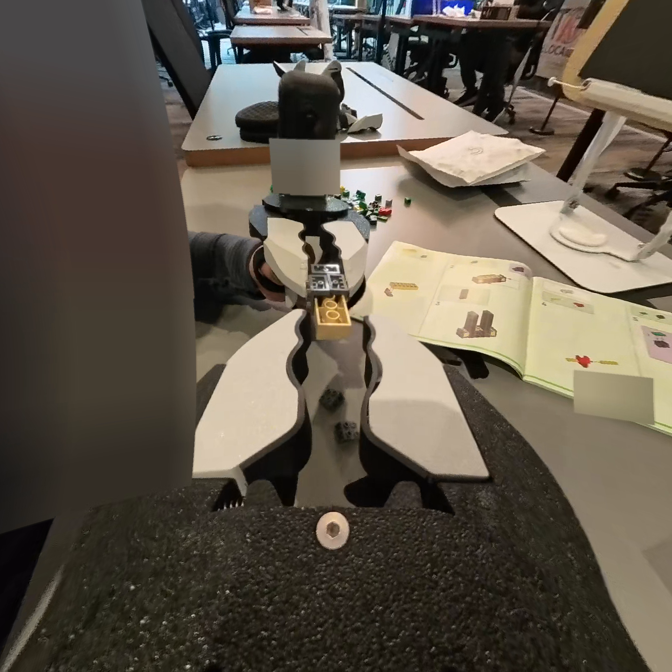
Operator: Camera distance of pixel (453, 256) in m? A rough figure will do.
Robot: 0.40 m
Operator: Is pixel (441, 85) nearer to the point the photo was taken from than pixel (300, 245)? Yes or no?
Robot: No
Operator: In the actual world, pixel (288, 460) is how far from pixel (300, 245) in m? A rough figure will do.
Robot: 0.14 m
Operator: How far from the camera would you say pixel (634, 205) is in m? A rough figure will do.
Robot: 1.93 m
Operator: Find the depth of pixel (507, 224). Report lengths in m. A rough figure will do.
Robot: 0.45 m
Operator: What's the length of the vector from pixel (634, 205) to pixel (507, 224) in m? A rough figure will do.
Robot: 2.41 m
